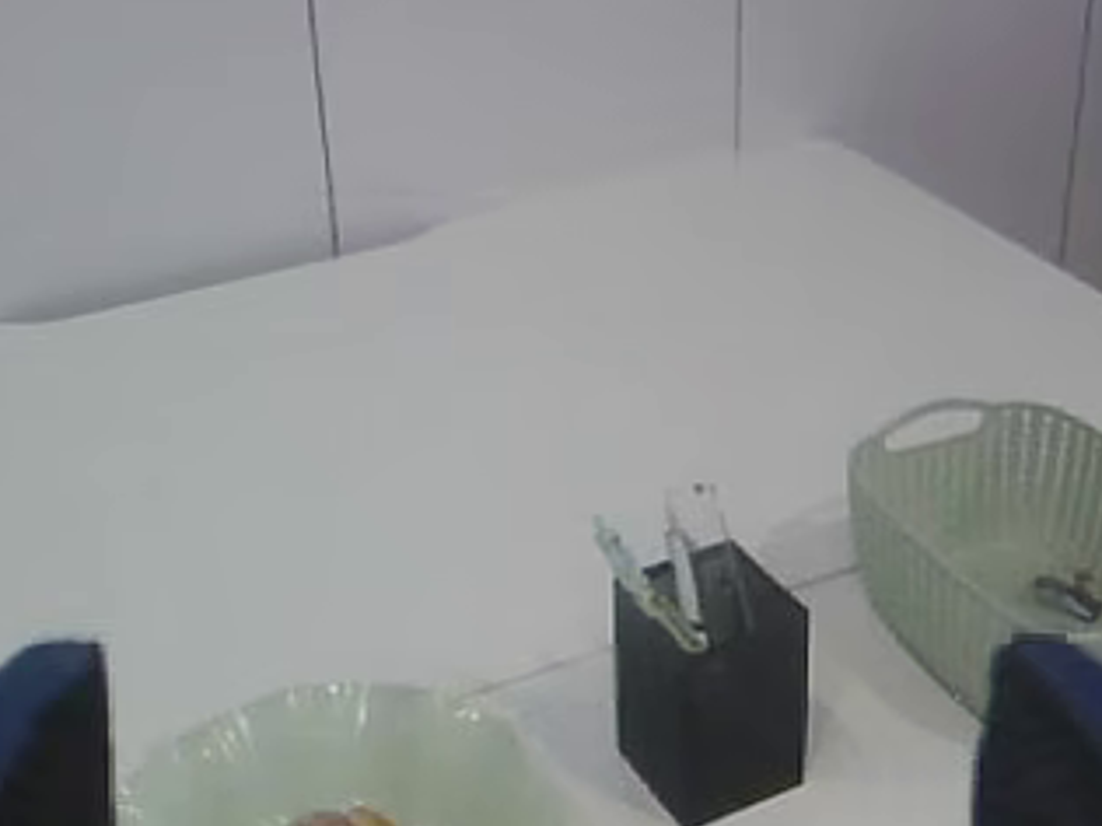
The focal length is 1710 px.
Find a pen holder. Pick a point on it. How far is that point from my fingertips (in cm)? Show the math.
Where the fingertips would meet: at (543, 760), depth ≈ 12.0 cm
Pen holder: at (711, 729), depth ≈ 83.3 cm
Ahead = object depth - fingertip depth = 83.3 - 12.0 = 71.3 cm
Right of the fingertips ≈ 9.5 cm
Down from the fingertips ≈ 17.3 cm
Distance = √(ahead² + right² + down²) = √(71.3² + 9.5² + 17.3²) = 74.0 cm
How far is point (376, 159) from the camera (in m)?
1.470
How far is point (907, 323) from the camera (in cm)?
131.6
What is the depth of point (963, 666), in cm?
90.5
